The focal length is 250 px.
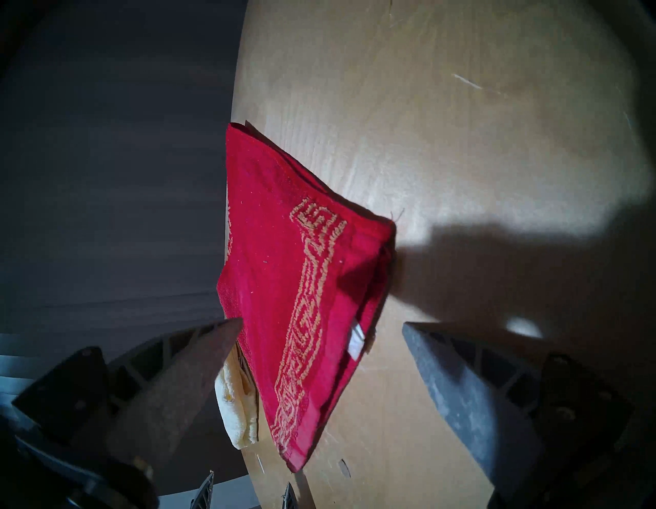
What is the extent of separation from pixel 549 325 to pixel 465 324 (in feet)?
0.101

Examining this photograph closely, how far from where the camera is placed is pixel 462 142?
0.287 feet

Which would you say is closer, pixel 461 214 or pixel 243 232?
pixel 461 214

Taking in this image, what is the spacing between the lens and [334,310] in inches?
5.87

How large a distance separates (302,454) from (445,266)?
0.824ft

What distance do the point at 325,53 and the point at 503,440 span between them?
221 mm

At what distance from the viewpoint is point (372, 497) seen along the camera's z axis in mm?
148

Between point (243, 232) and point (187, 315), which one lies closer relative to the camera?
point (243, 232)

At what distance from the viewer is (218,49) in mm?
724

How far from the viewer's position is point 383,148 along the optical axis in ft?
0.404

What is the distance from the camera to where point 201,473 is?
64.38 inches

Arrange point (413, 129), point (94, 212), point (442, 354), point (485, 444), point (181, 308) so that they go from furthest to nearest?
point (181, 308), point (94, 212), point (413, 129), point (442, 354), point (485, 444)

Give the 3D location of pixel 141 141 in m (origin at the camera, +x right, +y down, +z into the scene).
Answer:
(-0.638, -0.387, 0.776)

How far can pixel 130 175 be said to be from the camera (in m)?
0.816

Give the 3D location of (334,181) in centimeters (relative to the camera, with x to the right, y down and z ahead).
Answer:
(0.7, -4.7, 16.3)

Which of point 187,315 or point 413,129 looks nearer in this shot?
point 413,129

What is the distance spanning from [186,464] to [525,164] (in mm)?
2641

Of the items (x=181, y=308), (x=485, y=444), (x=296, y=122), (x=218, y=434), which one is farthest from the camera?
(x=218, y=434)

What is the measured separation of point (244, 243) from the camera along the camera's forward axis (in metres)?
0.343

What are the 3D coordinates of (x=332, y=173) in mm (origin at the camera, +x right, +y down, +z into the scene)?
(6, -52, 165)

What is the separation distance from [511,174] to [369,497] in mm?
220

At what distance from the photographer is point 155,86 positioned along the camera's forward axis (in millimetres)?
702

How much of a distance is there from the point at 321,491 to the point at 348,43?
0.388 m
